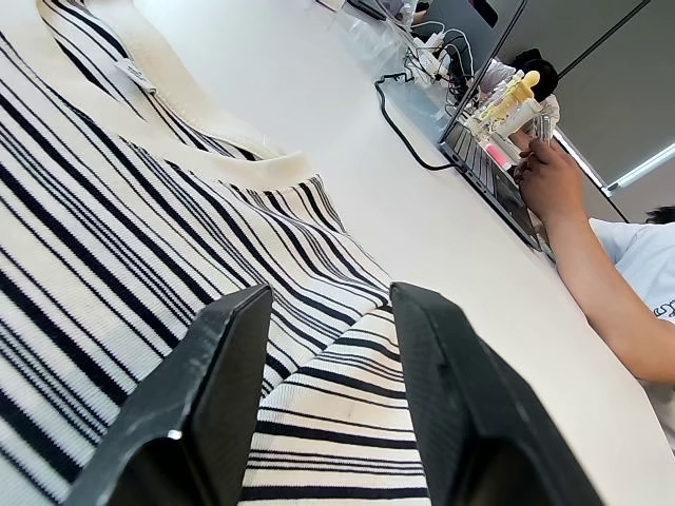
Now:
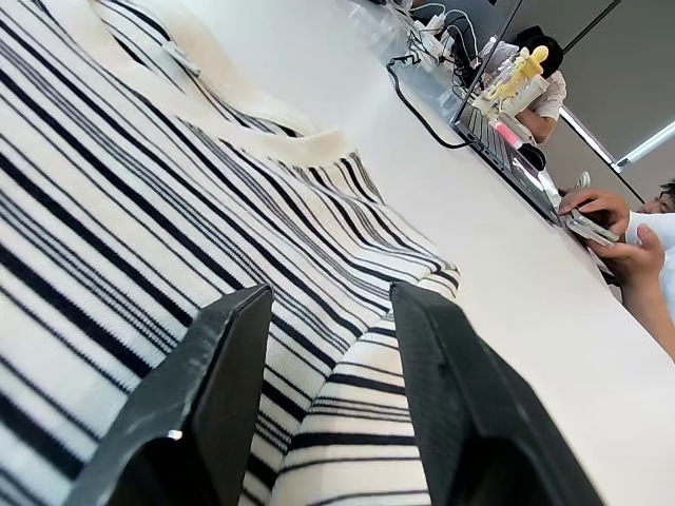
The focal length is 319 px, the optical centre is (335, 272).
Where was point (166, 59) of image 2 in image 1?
[120, 76]
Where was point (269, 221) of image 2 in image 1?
[209, 250]
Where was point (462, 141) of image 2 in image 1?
[446, 162]
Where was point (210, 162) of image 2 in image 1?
[152, 187]
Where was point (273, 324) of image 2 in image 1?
hidden
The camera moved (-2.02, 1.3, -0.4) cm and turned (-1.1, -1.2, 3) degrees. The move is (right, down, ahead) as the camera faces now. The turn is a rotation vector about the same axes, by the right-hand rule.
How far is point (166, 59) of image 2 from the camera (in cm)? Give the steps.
Same point in image 1: (120, 76)
Lens distortion: small
Without the rotation = (120, 76) rotated by (1.1, 1.2, -3) degrees = (117, 82)
Disparity in x = 117 − 166 = -49 px
Pixels from centre = 117 − 335 = -218 px
Depth = (focal length × move right − pixels from centre × move ahead) / disparity = (319 × (-2.02) − (-218) × (-0.4)) / (-49) = (-644.38 − 87.2) / (-49) = -731.58 / (-49) = 14.9 cm
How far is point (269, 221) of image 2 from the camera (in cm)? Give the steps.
Same point in image 1: (209, 250)
Lens distortion: small
Without the rotation = (209, 250) rotated by (1.1, 1.2, -3) degrees = (215, 250)
Disparity in x = 215 − 269 = -54 px
Pixels from centre = 215 − 335 = -120 px
Depth = (focal length × move right − pixels from centre × move ahead) / disparity = (319 × (-2.02) − (-120) × (-0.4)) / (-54) = (-644.38 − 48) / (-54) = -692.38 / (-54) = 12.8 cm
